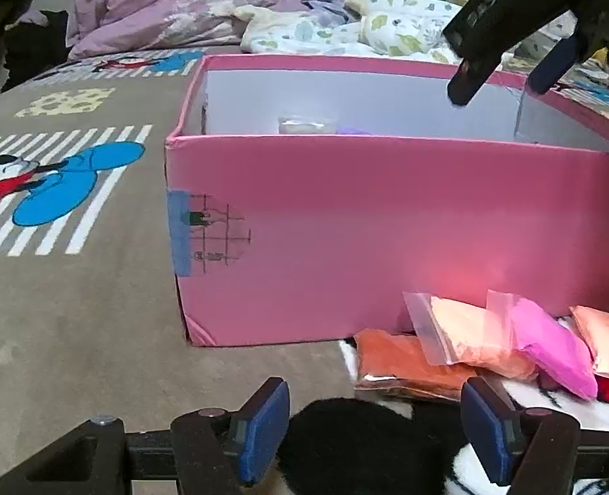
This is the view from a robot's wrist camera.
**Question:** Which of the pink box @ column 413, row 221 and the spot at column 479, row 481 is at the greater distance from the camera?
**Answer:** The pink box @ column 413, row 221 is further.

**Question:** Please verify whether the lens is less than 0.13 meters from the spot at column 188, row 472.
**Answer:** yes

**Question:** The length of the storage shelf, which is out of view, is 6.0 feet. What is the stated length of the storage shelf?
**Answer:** 6.0 feet

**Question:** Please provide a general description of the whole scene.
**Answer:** An open pink box stands on a greyish-brown fabric printed with cartoon figures and stripes, with small orange and pink packets in front of it. Crumpled purple and white patterned fabrics lie in the background. Dark gripper parts, some with blue pads, are visible at the lower edge and in the upper right corner.

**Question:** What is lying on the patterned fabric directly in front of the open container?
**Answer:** Small plastic packets with colourful contents

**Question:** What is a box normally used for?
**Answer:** A box is normally used for storing or carrying items.

